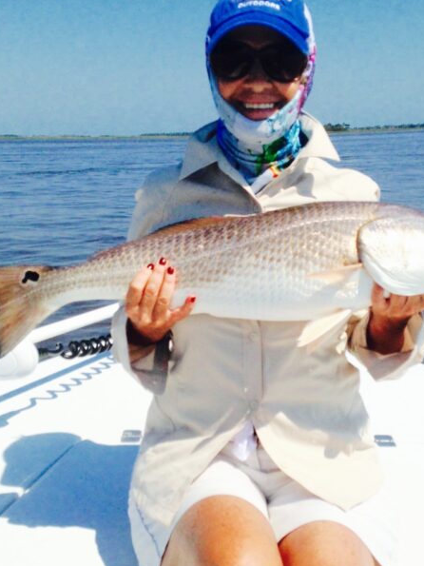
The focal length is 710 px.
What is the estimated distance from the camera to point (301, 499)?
2.53 meters

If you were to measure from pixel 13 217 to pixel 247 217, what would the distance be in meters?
17.8

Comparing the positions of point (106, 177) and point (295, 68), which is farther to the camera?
point (106, 177)

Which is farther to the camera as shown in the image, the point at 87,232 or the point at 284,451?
the point at 87,232

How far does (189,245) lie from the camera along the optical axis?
279cm

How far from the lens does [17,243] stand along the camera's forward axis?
1579cm

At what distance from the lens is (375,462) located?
8.90ft

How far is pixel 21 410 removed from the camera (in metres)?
4.65

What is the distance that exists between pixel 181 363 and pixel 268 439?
1.53 feet

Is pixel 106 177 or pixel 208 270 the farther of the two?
pixel 106 177

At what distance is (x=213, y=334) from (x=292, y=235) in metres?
0.50

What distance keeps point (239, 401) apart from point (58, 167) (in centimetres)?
4348

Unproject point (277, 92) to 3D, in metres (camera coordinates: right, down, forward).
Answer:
(0.26, -0.76, 2.83)

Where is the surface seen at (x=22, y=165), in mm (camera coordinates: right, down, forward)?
(-12463, -7767, 47612)

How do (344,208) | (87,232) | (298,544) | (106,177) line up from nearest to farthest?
(298,544)
(344,208)
(87,232)
(106,177)

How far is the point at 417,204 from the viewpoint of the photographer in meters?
19.4

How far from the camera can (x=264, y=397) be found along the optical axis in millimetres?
2696

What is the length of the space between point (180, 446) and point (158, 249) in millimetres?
775

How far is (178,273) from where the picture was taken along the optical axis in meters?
2.74

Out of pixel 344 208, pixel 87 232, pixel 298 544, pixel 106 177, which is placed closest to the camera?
pixel 298 544

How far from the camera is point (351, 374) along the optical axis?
2.79 metres

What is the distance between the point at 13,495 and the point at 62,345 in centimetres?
204

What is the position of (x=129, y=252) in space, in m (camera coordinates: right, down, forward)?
(-0.33, -0.12, 2.87)
